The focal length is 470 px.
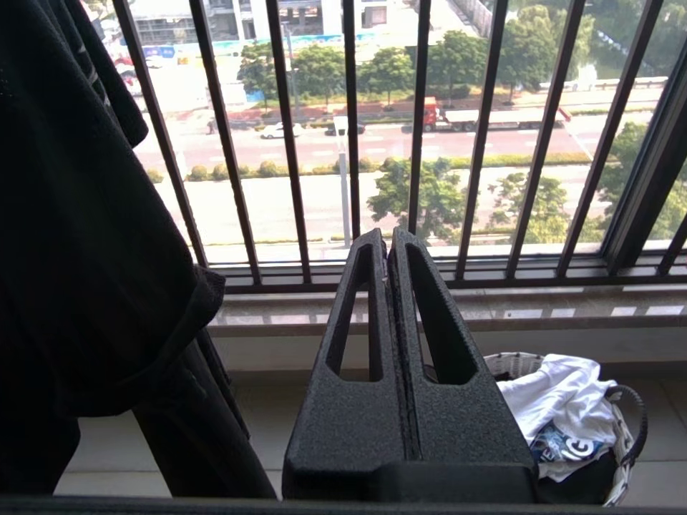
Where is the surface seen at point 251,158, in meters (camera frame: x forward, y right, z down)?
(1.048, -0.207, -0.221)

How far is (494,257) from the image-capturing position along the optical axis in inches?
48.18

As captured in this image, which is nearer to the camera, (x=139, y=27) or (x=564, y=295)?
(x=139, y=27)

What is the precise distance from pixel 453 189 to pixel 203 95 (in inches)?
22.95

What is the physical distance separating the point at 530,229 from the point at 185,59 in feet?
2.879

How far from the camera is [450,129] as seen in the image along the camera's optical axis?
99.0 cm

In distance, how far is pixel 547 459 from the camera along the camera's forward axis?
839 millimetres

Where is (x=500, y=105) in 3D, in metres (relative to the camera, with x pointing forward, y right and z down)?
(0.954, 0.318, -0.309)

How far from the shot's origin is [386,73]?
3.006 ft

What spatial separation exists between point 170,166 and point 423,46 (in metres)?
0.595

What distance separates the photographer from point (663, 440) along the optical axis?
1185 millimetres

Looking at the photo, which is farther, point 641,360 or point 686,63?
point 641,360

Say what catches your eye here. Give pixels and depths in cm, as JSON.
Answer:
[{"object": "laundry basket", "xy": [624, 443], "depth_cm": 85.1}]

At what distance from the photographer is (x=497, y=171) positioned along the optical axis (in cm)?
105.7

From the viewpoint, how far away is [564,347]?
1236mm

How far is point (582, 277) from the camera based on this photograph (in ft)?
3.913

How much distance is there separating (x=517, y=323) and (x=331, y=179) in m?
0.591
